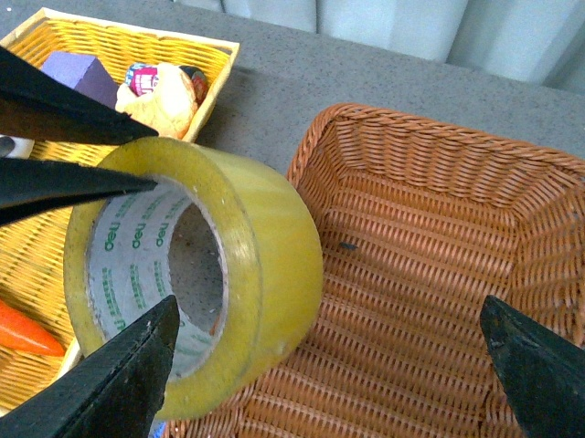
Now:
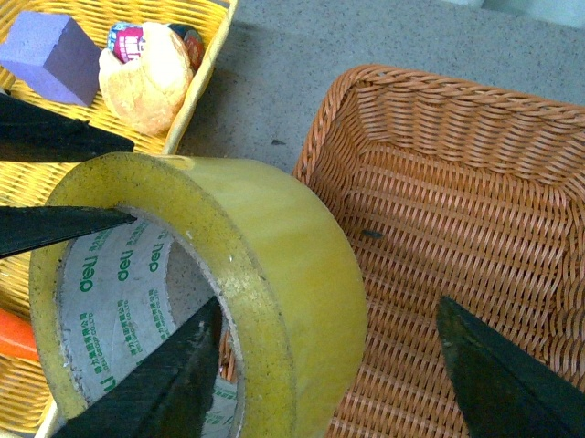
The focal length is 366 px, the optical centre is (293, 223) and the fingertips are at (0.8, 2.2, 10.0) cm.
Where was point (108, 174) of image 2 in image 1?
[139, 153]
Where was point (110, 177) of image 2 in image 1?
[140, 155]
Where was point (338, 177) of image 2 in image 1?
[319, 196]
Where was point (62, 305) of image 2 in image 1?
[90, 258]
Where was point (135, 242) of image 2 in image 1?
[148, 217]
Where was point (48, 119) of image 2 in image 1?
[105, 109]
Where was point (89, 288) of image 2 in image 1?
[110, 249]
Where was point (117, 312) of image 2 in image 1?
[129, 273]
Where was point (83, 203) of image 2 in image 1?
[122, 170]
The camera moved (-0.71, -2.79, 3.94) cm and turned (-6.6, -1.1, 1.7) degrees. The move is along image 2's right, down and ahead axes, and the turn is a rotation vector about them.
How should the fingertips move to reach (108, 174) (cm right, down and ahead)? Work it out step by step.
Match in image 1: (139, 153)
Lens distortion: small
With the camera's turn undone = (139, 153) rotated by (6.6, 1.1, -1.7) degrees = (140, 114)
Parallax in y = 114 − 174 = -60 px
Pixels from centre = 114 − 223 = -109 px
Depth = (focal length × move down − pixels from centre × move ahead) ÷ parallax = (366 × (-2.79) − (-109) × 3.94) ÷ (-60) = (-1021.14 − (-429.46)) ÷ (-60) = -591.68 ÷ (-60) = 9.9 cm
Right of the camera = (x − centre x) × depth ÷ focal length = (108 − 293) × 9.9 ÷ 366 = -5.0 cm
Down from the camera = (y − centre y) × depth ÷ focal length = (174 − 223) × 9.9 ÷ 366 = -1.3 cm
From the fingertips = (right, down, depth) − fingertips = (-5.0, -1.3, 9.9) − (0.8, 2.2, 10.0) = (-5.8, -3.5, -0.1) cm
Between the fingers? no
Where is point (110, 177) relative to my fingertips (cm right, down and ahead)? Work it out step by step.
Match in image 1: (140, 155)
Lens distortion: small
With the camera's turn undone = (140, 155) rotated by (6.6, 1.1, -1.7) degrees = (141, 116)
Parallax in y = 116 − 177 = -61 px
Pixels from centre = 116 − 223 = -107 px
Depth = (focal length × move down − pixels from centre × move ahead) ÷ parallax = (366 × (-2.79) − (-107) × 3.94) ÷ (-61) = (-1021.14 − (-421.58)) ÷ (-61) = -599.56 ÷ (-61) = 9.8 cm
Right of the camera = (x − centre x) × depth ÷ focal length = (110 − 293) × 9.8 ÷ 366 = -4.9 cm
Down from the camera = (y − centre y) × depth ÷ focal length = (177 − 223) × 9.8 ÷ 366 = -1.2 cm
From the fingertips = (right, down, depth) − fingertips = (-4.9, -1.2, 9.8) − (0.8, 2.2, 10.0) = (-5.7, -3.4, -0.2) cm
Between the fingers? no
